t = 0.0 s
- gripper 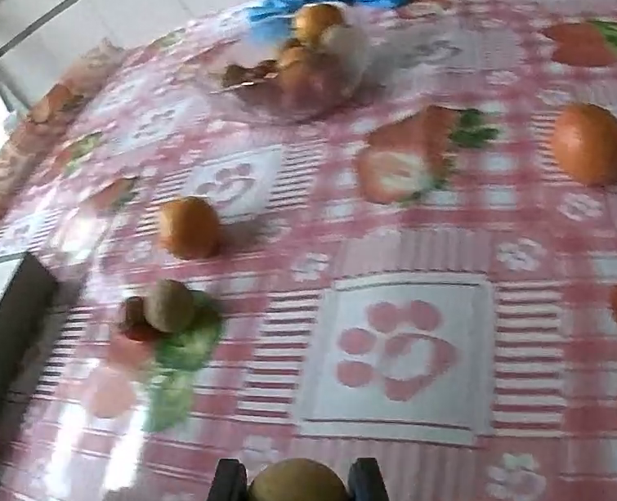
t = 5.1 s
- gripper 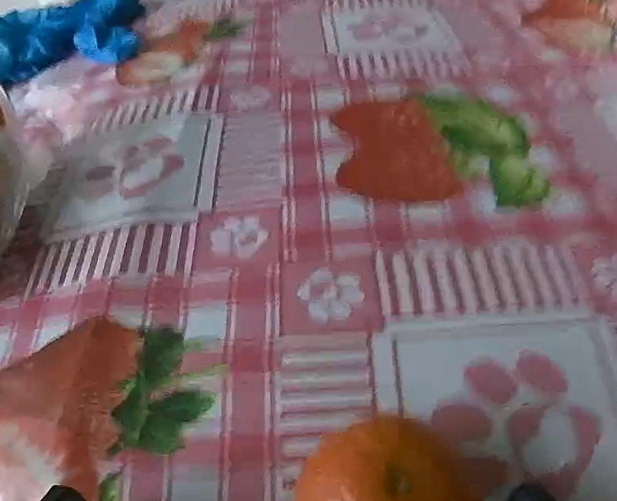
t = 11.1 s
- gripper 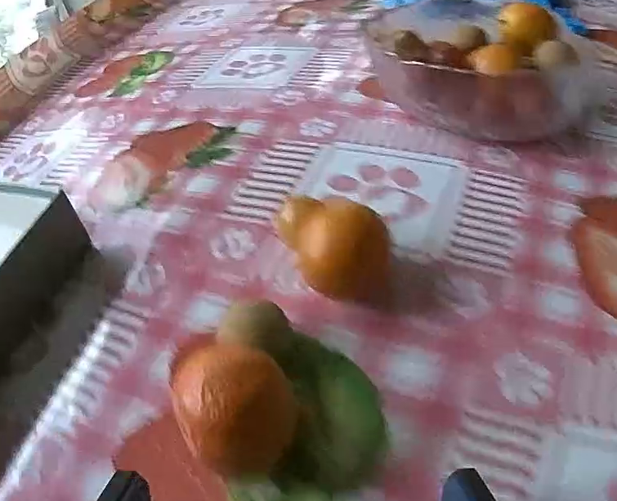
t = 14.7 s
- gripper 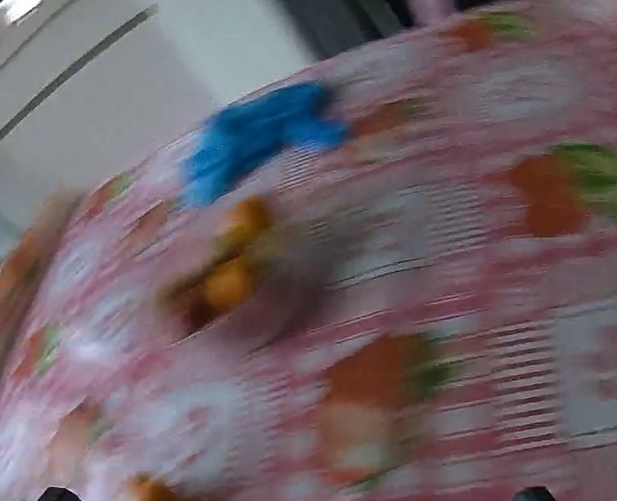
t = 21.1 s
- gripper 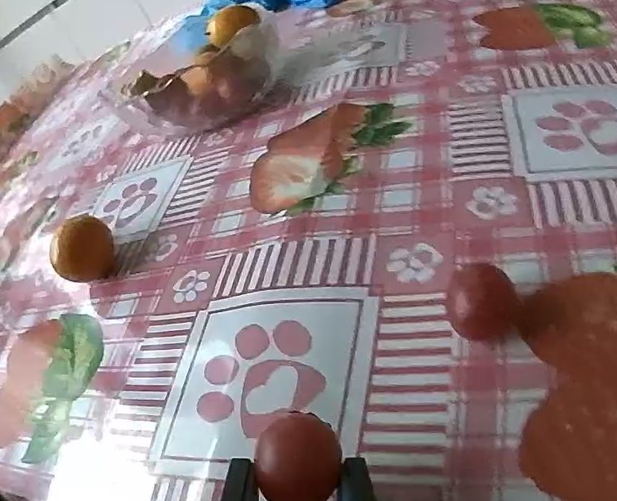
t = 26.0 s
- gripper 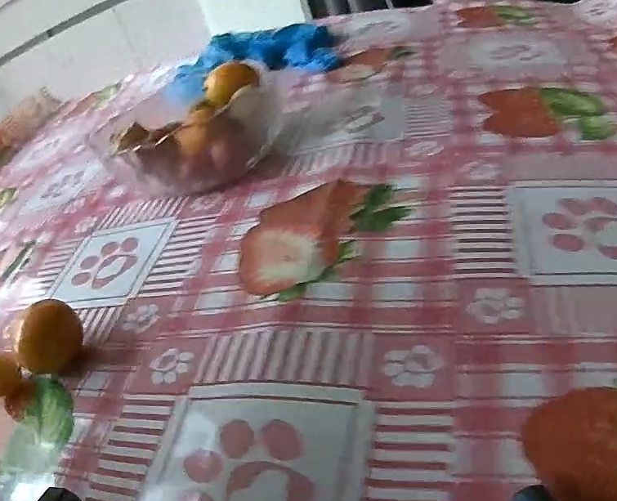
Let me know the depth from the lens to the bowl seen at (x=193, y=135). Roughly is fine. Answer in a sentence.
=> In this image, the depth of the bowl seen at (x=193, y=135) is roughly 27 centimetres.
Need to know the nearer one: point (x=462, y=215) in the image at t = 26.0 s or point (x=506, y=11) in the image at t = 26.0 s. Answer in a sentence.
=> Between point (x=462, y=215) in the image at t = 26.0 s and point (x=506, y=11) in the image at t = 26.0 s, the lens is nearest to point (x=462, y=215) in the image at t = 26.0 s.
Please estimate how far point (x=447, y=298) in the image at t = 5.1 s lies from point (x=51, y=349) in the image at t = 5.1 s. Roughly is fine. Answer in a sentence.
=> The estimated distance from point (x=51, y=349) in the image at t = 5.1 s to point (x=447, y=298) in the image at t = 5.1 s is 13 centimetres.
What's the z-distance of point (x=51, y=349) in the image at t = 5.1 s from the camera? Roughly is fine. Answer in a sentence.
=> The picture puts point (x=51, y=349) in the image at t = 5.1 s at a depth of 14 centimetres.
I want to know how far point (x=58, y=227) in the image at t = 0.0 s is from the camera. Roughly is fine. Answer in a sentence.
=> Point (x=58, y=227) in the image at t = 0.0 s has a depth from the camera of 39 centimetres.
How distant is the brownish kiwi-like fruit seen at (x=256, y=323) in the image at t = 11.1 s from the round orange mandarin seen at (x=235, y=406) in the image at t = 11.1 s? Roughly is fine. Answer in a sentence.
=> The real-world distance between the round orange mandarin seen at (x=235, y=406) in the image at t = 11.1 s and the brownish kiwi-like fruit seen at (x=256, y=323) in the image at t = 11.1 s is approximately 4 centimetres.
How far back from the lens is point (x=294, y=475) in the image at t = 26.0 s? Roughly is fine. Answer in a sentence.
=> The estimated depth of point (x=294, y=475) in the image at t = 26.0 s from the camera is 14 centimetres.
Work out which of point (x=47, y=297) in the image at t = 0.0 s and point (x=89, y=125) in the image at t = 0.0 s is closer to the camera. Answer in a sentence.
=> Of point (x=47, y=297) in the image at t = 0.0 s and point (x=89, y=125) in the image at t = 0.0 s, the one in front from the camera's view is point (x=47, y=297) in the image at t = 0.0 s.
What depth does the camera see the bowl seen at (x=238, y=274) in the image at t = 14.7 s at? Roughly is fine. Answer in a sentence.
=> Measured from the camera, the bowl seen at (x=238, y=274) in the image at t = 14.7 s is 30 centimetres away.
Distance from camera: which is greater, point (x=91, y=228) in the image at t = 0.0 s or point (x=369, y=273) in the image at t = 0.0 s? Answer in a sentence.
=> From the camera's viewpoint, the farther of point (x=91, y=228) in the image at t = 0.0 s and point (x=369, y=273) in the image at t = 0.0 s is point (x=91, y=228) in the image at t = 0.0 s.
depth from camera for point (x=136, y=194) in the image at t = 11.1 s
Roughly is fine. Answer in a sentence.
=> Point (x=136, y=194) in the image at t = 11.1 s sits 26 centimetres from the camera.
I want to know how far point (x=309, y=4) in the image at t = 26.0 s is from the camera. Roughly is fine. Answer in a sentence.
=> Along the camera's viewing axis, point (x=309, y=4) in the image at t = 26.0 s is 119 centimetres out.
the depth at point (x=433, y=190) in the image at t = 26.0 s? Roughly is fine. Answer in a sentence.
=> In camera coordinates, point (x=433, y=190) in the image at t = 26.0 s has a depth of 24 centimetres.
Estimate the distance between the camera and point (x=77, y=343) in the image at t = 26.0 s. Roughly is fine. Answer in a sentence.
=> Along the camera's viewing axis, point (x=77, y=343) in the image at t = 26.0 s is 21 centimetres out.
